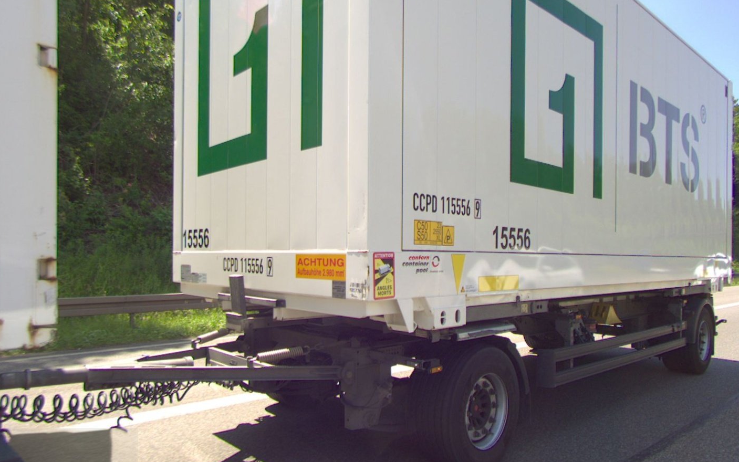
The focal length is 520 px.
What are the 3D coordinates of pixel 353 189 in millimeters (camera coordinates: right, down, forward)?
(-104, -249, 3326)

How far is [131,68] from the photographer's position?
76.5 inches

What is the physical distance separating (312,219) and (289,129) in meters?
0.71

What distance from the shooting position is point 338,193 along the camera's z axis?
11.3 ft

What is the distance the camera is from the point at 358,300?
3317mm

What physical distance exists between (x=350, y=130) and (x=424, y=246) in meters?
0.87

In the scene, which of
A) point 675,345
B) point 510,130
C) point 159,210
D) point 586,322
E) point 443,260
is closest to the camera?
point 159,210

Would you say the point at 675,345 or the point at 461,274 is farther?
the point at 675,345

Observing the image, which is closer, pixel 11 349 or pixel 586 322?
pixel 586 322

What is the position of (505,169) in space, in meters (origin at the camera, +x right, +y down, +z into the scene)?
(0.95, -0.41, 3.77)

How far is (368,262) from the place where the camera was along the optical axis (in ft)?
10.5

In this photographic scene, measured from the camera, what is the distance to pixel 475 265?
3.48 m

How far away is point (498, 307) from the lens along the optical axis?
374cm

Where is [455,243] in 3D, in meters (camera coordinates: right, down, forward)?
(0.53, 0.08, 3.32)

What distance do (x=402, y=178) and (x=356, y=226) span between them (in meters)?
0.45

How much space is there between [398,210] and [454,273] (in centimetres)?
60

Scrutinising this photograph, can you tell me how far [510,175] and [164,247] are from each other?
8.53 feet

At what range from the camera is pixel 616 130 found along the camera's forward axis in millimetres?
5106

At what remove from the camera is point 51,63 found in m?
1.75

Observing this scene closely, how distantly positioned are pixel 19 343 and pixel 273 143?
6.14 m

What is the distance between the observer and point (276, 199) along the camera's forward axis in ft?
13.1

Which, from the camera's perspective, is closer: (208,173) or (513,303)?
(513,303)

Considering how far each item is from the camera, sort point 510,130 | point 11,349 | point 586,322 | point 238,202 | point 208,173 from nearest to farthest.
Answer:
point 510,130
point 238,202
point 208,173
point 586,322
point 11,349
